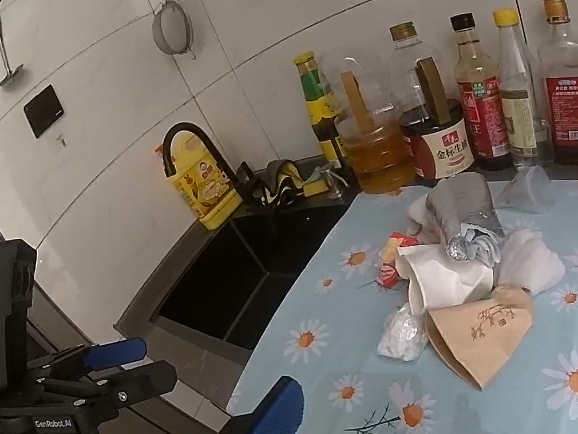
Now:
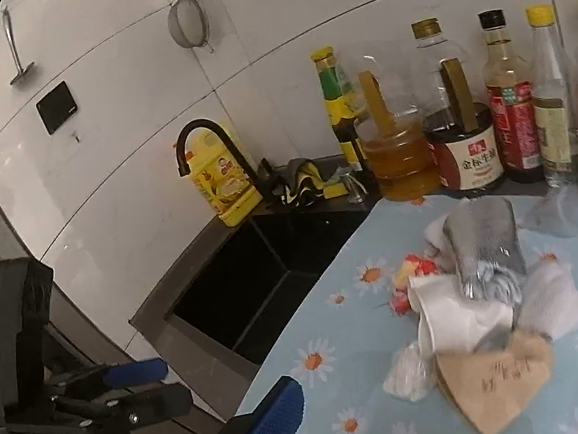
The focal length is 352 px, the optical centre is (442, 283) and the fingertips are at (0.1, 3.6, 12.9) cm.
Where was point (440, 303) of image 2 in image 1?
[428, 265]
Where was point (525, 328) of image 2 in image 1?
[506, 284]
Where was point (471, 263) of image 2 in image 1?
[455, 226]
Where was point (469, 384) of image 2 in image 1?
[460, 333]
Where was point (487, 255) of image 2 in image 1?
[468, 219]
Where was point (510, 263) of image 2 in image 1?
[489, 225]
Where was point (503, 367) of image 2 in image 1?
[489, 314]
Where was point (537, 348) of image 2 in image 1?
[519, 298]
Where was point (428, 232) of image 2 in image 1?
[411, 209]
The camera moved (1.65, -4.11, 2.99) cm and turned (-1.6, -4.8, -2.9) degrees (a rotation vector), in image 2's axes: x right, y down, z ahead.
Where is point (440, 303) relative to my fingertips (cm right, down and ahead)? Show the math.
Match in image 1: (428, 265)
Lens distortion: small
With the camera's turn undone = (428, 265) rotated by (1.6, 4.8, 2.9) degrees = (459, 255)
Parallax in y = 255 - 303 = -48 px
Pixels from centre = 255 - 283 = -28 px
Depth = (focal length * move down - pixels from centre * move ahead) / parallax = (352 * (-4.11) - (-28) * 2.99) / (-48) = (-1446.72 - (-83.72)) / (-48) = -1363 / (-48) = 28.4 cm
Right of the camera = (x - centre x) * depth / focal length = (440 - 442) * 28.4 / 352 = -0.2 cm
Down from the camera = (y - centre y) * depth / focal length = (303 - 283) * 28.4 / 352 = 1.6 cm
Offset = (right, down, depth) - fingertips = (-0.2, 1.6, 28.4) - (0.1, 3.6, 12.9) = (-0.3, -2.0, 15.5) cm
Would closing now pinch that exact spot? no
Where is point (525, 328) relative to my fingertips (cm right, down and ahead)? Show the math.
Match in image 1: (506, 284)
Lens distortion: small
With the camera's turn undone = (506, 284) rotated by (1.6, 4.8, 2.9) degrees = (537, 278)
Parallax in y = 278 - 328 = -50 px
Pixels from centre = 278 - 283 = -5 px
Depth = (focal length * move down - pixels from centre * move ahead) / parallax = (352 * (-4.11) - (-5) * 2.99) / (-50) = (-1446.72 - (-14.95)) / (-50) = -1431.77 / (-50) = 28.6 cm
Right of the camera ≈ 7.0 cm
Down from the camera ≈ 3.8 cm
Offset = (right, down, depth) - fingertips = (7.0, 3.8, 28.6) - (0.1, 3.6, 12.9) = (6.9, 0.2, 15.7) cm
Would closing now pinch that exact spot? no
